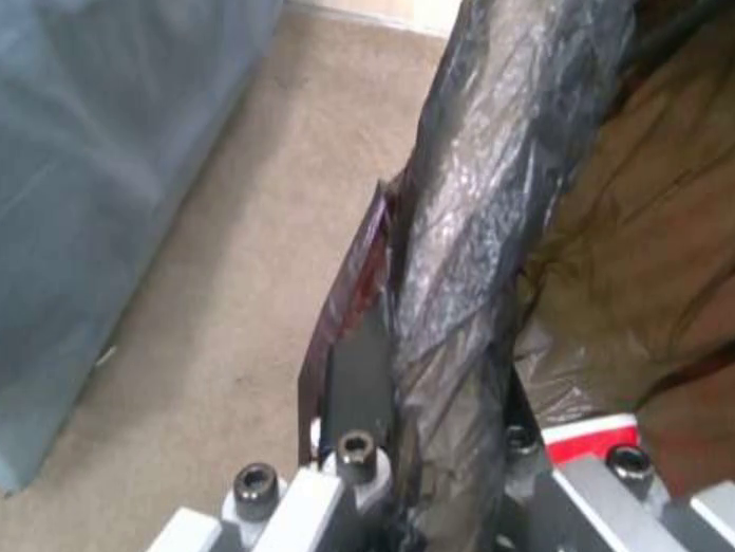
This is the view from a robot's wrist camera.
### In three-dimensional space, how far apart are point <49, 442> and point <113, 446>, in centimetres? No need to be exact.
around 5 centimetres

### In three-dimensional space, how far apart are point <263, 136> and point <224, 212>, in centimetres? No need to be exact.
around 12 centimetres

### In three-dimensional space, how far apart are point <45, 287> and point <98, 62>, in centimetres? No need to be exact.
around 9 centimetres

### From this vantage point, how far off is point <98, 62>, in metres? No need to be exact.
around 0.28 metres

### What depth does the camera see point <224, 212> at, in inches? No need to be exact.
around 24 inches

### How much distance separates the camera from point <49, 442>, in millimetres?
around 432 millimetres

